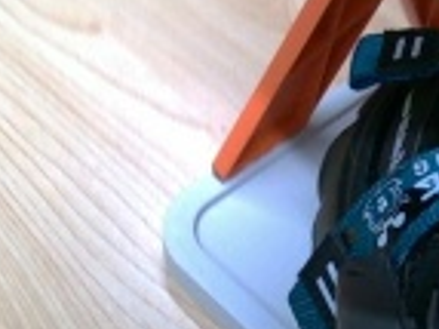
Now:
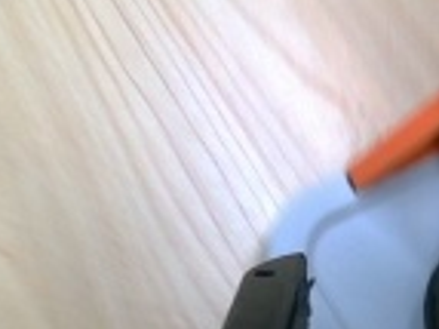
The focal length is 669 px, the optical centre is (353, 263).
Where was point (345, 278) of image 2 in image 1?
[228, 243]
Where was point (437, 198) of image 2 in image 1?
[289, 170]
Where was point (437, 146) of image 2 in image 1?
[280, 131]
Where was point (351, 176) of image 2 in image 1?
[216, 170]
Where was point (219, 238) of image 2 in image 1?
[129, 243]
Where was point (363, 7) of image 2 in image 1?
[209, 55]
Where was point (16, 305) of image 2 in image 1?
out of view
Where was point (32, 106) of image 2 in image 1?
out of view
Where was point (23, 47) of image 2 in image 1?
out of view
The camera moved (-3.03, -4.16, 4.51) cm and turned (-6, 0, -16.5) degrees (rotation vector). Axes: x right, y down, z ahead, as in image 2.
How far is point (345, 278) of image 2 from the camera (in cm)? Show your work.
In image 1: (228, 243)
Lens distortion: small
Without the rotation = (228, 243) rotated by (6, 0, 16.5) degrees = (248, 138)
Shift in y = 138 − 278 = -140 px
Pixels from centre = 138 − 263 = -125 px
Depth = (focal length × move down − pixels from centre × move ahead) / shift = (669 × (-4.16) − (-125) × 4.51) / (-140) = (-2783.04 − (-563.75)) / (-140) = -2219.29 / (-140) = 15.9 cm
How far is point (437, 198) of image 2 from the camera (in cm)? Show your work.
In image 1: (289, 170)
Lens distortion: small
Without the rotation = (289, 170) rotated by (6, 0, 16.5) degrees = (327, 83)
Shift in y = 83 − 198 = -115 px
Pixels from centre = 83 − 263 = -180 px
Depth = (focal length × move down − pixels from centre × move ahead) / shift = (669 × (-4.16) − (-180) × 4.51) / (-115) = (-2783.04 − (-811.8)) / (-115) = -1971.24 / (-115) = 17.1 cm
